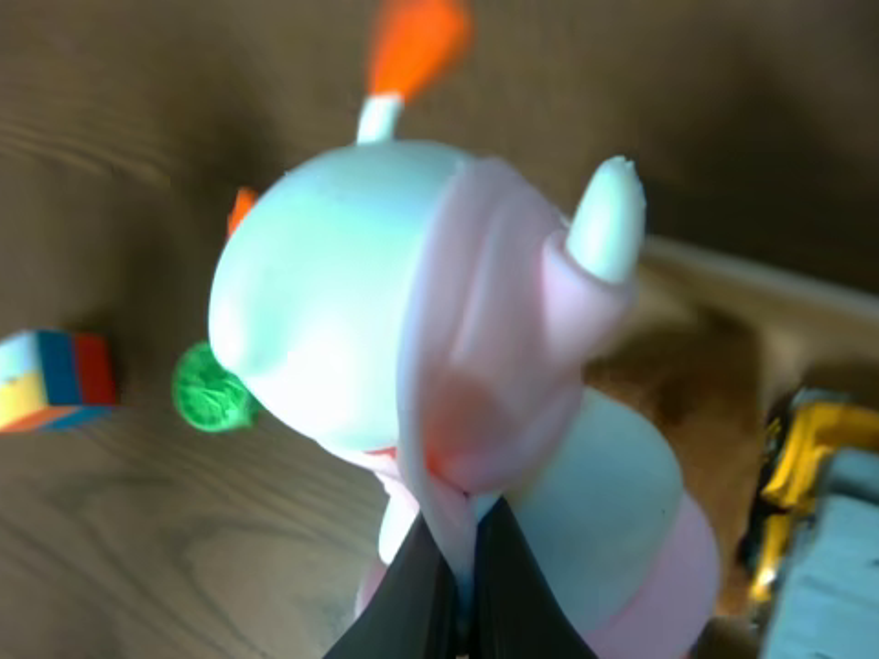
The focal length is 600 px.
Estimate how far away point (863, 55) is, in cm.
27.8
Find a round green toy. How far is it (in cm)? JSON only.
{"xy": [213, 396], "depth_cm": 33.4}
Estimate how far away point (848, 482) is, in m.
0.199
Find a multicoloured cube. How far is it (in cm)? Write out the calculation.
Location: (43, 374)
Opposite edges: (38, 332), (47, 427)
Apparent span = sqrt((47 - 38)**2 + (427 - 332)**2) = 95 px
Physical span ~ 5.9 cm
Depth = focal length * physical span / apparent span = 600 * 5.9 / 95 = 37.3 cm
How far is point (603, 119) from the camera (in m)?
0.312
